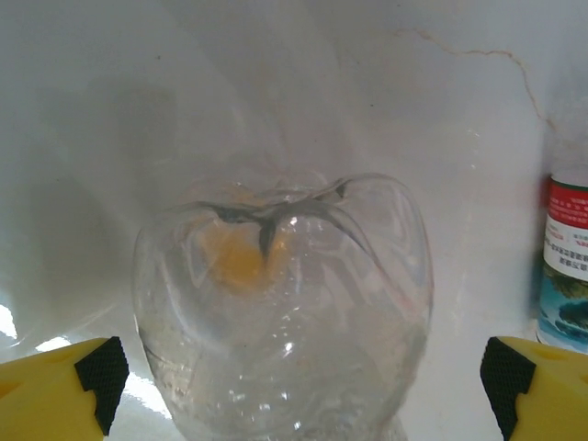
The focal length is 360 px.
Relative to the end effector, the gold-and-red-labelled bottle falls on the right.
Ignoring sideways offset, the gold-and-red-labelled bottle is ahead of the fingertips along the gripper's axis by 6.8 centimeters.
